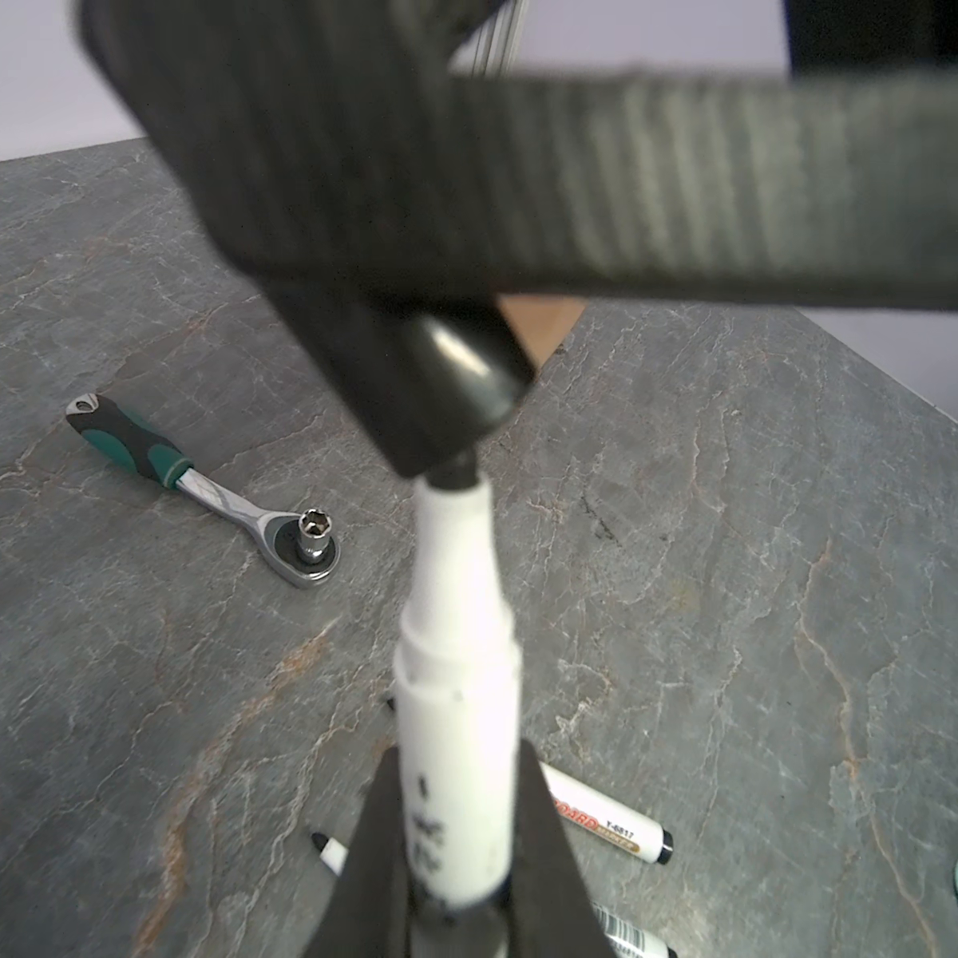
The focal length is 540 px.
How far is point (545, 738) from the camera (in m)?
0.24
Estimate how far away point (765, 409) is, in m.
0.41
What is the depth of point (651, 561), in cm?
30.9
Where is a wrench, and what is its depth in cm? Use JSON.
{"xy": [294, 536], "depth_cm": 25.2}
